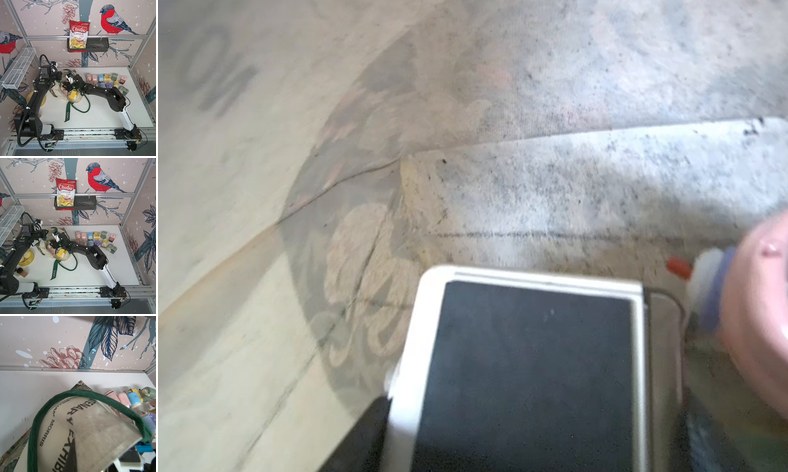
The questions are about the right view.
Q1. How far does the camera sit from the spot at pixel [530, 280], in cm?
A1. It's roughly 8.9 cm from the lens.

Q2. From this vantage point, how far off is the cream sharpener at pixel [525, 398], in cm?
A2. Close to 8.3 cm.

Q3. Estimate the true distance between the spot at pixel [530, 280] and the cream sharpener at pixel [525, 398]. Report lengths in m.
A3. They're about 0.020 m apart.

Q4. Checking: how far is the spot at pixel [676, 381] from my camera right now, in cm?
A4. Maybe 8.5 cm.

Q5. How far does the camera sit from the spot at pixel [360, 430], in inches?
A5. The spot at pixel [360, 430] sits about 3.5 in away.

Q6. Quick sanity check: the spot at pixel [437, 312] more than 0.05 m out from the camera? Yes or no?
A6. Yes

